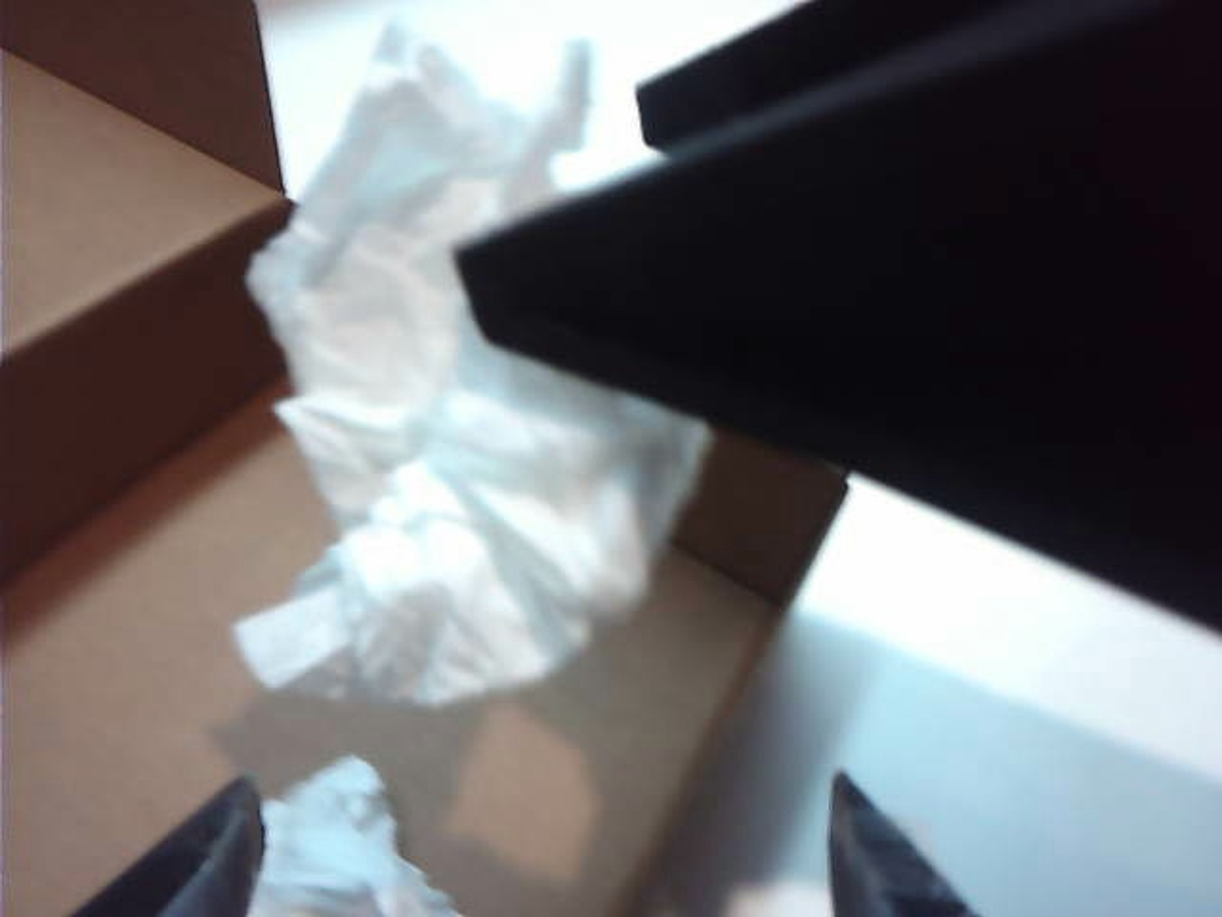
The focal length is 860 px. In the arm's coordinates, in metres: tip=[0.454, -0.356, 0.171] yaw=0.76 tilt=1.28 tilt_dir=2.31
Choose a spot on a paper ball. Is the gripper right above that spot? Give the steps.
Paper ball: at (461, 497)
Spot straight below the gripper: below the picture
Offset right in the picture: about -0.015 m
Offset up in the picture: about 0.042 m
Picture right, in the arm's axes = (cos(yaw), sin(yaw)) = (cos(0.76), sin(0.76)) = (0.725, 0.689)
Picture up, in the arm's axes = (-sin(yaw), cos(yaw)) = (-0.689, 0.725)
Move = offset right * picture right + offset up * picture up = -0.015 * (0.725, 0.689) + 0.042 * (-0.689, 0.725) = (-0.040, 0.020) m
Goal = tip + move = (0.454, -0.356) + (-0.040, 0.020) = (0.414, -0.336) m
Length of the move = sqrt((-0.040)^2 + 0.020^2) = 0.045 m
Lined up (within 0.02 m)? 0.045 >= 0.02, so no
